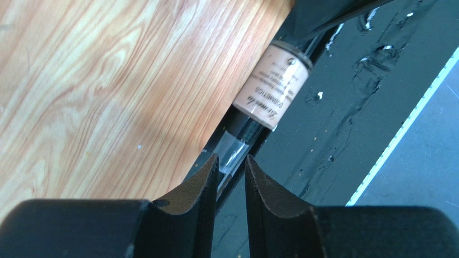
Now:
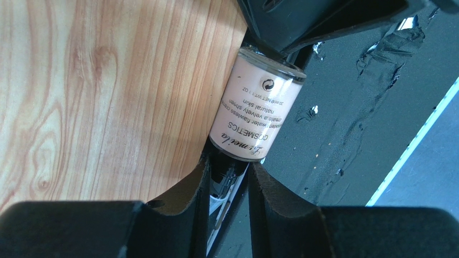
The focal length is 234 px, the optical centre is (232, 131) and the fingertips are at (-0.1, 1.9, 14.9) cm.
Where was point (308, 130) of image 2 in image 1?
[312, 111]
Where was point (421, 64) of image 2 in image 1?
[395, 81]
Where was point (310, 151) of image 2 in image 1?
[310, 132]
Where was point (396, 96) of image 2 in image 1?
[377, 102]
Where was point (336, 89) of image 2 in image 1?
[336, 83]
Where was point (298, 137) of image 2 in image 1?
[304, 115]
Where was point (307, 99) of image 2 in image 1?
[315, 85]
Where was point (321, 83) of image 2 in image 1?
[327, 75]
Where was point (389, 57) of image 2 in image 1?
[374, 70]
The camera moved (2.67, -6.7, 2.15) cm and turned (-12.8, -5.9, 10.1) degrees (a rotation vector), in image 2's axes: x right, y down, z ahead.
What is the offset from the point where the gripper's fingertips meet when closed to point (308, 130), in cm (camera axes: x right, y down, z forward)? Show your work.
Same point in image 1: (312, 111)
Lens distortion: small
Corrected for the turn = (312, 111) rotated by (12.8, 5.9, -10.1) degrees = (335, 37)
Shift in y = 37 - 130 = -93 px
Pixels from centre = 37 - 131 = -94 px
Depth = (focal length * move down - pixels from centre * move ahead) / shift = (234 * (-6.7) - (-94) * 2.15) / (-93) = (-1567.8 - (-202.1)) / (-93) = -1365.7 / (-93) = 14.7 cm
Right of the camera = (x - centre x) * depth / focal length = (308 - 232) * 14.7 / 234 = 4.8 cm
Down from the camera = (y - centre y) * depth / focal length = (130 - 131) * 14.7 / 234 = -0.1 cm
From the fingertips = (right, down, depth) - fingertips = (4.8, -0.1, 14.7) - (-0.1, 1.9, 14.9) = (4.9, -2.0, -0.2) cm
Between the fingers? maybe
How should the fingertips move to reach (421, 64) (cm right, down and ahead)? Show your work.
Same point in image 1: (395, 81)
Lens distortion: small
Corrected for the turn = (395, 81) rotated by (12.8, 5.9, -10.1) degrees = (434, -21)
Shift in y = -21 - 64 = -85 px
Pixels from centre = -21 - 131 = -152 px
Depth = (focal length * move down - pixels from centre * move ahead) / shift = (234 * (-6.7) - (-152) * 2.15) / (-85) = (-1567.8 - (-326.8)) / (-85) = -1241 / (-85) = 14.6 cm
Right of the camera ~ 12.0 cm
Down from the camera ~ -4.2 cm
From the fingertips = (right, down, depth) - fingertips = (12.0, -4.2, 14.6) - (-0.1, 1.9, 14.9) = (12.1, -6.1, -0.3) cm
Between the fingers? no
